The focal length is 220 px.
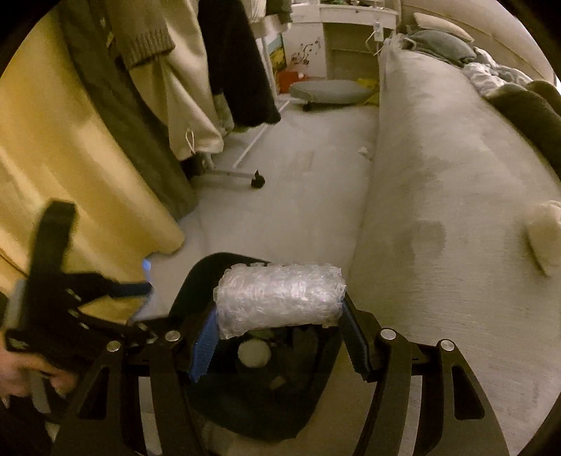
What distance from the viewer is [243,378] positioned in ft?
1.323

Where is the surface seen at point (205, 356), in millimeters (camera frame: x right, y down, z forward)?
(-32, 51, 77)

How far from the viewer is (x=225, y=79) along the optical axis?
38.6cm

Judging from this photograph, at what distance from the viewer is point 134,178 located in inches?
16.95

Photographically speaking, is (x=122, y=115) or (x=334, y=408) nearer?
(x=334, y=408)

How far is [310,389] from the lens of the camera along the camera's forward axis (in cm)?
37.0

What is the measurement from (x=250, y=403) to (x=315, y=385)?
146 mm

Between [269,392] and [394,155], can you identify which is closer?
[394,155]

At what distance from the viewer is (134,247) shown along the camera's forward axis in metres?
0.531

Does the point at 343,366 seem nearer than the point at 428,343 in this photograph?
No

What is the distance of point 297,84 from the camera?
1.024 m

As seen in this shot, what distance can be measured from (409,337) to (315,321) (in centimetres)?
5.9

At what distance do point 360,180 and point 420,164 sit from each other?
0.567m

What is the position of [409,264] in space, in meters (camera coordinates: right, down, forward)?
(0.091, 0.020, 0.132)

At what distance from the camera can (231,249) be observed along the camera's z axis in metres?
0.636

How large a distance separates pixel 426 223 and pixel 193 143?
1.517 ft

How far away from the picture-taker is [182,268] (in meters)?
0.627
